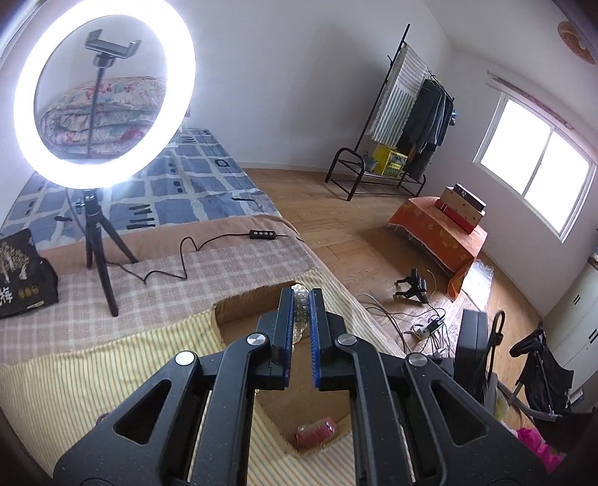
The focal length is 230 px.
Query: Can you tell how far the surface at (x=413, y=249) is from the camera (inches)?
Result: 62.8
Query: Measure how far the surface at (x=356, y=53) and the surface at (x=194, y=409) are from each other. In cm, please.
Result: 220.3
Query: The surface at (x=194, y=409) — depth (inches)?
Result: 1.9
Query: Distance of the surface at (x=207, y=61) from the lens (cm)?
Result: 103.5
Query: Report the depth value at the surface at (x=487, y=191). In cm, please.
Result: 223.8
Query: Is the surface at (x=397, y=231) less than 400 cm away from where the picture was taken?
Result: yes
